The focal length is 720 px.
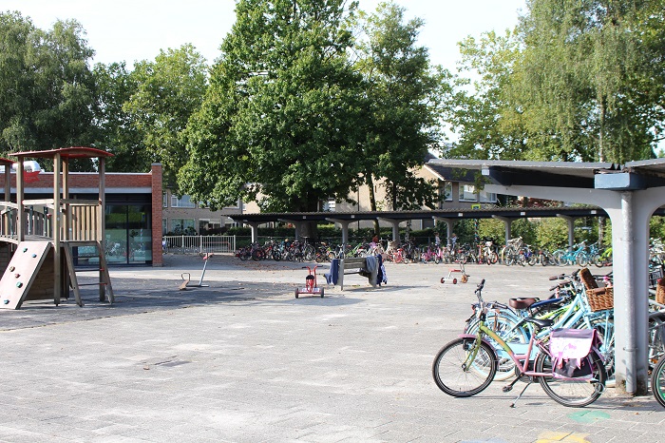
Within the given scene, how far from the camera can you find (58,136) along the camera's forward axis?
154ft

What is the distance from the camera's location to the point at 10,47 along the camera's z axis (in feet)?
151

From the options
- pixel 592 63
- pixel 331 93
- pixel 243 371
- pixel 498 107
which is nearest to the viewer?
pixel 243 371

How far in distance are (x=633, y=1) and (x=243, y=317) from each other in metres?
23.9

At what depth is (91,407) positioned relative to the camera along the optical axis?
6637 mm

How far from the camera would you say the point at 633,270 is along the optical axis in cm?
664

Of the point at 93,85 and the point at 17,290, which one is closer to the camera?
the point at 17,290

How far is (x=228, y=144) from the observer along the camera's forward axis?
38.6 metres

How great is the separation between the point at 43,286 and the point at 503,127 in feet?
102

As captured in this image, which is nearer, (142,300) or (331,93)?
(142,300)

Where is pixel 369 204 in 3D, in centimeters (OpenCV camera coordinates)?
(306, -139, 6019)

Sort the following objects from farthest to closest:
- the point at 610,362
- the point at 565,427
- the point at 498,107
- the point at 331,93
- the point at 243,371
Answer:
the point at 498,107 > the point at 331,93 > the point at 243,371 > the point at 610,362 > the point at 565,427

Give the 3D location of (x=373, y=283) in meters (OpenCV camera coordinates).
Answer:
(1.12, 1.69, 19.53)

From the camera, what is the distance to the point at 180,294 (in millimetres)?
18438

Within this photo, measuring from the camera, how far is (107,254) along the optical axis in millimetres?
32906

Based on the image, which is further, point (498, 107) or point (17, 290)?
point (498, 107)

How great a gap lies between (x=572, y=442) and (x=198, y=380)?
4116 mm

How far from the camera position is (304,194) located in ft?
131

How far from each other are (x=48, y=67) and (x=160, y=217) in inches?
742

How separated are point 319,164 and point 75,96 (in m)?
18.5

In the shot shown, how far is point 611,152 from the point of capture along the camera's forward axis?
1227 inches

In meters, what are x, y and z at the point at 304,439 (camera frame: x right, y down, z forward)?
(-0.21, 1.66, 5.47)

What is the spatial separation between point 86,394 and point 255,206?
203 feet
